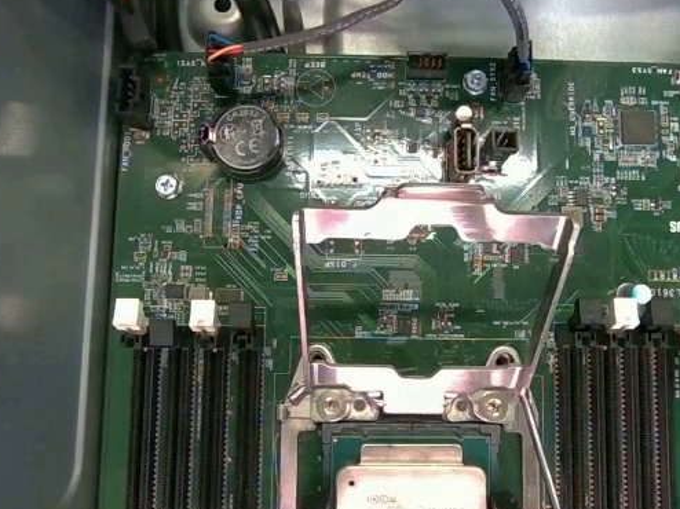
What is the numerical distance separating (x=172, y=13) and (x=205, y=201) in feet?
0.246

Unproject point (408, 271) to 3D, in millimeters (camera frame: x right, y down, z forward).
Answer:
(21, 5, 165)

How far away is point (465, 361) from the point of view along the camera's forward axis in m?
0.160

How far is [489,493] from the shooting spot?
14.6 cm

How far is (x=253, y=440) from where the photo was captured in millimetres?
157

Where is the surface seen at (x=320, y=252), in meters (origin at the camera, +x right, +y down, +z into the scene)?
(-0.006, 0.000, 0.167)

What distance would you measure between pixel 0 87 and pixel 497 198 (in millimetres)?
131

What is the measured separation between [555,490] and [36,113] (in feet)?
0.564

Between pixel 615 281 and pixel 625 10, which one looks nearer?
pixel 615 281

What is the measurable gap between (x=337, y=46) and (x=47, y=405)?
143 millimetres

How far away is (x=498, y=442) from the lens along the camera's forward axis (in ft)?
0.499

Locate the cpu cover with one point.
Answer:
(364,229)

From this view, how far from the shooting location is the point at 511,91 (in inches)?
6.52

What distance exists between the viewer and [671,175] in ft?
0.543

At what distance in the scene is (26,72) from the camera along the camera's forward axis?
0.135 m

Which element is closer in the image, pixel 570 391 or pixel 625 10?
pixel 570 391

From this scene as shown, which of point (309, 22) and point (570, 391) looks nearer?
point (570, 391)

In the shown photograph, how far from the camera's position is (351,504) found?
0.145 meters

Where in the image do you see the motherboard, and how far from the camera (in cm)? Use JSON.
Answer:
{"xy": [185, 251], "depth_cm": 16.9}
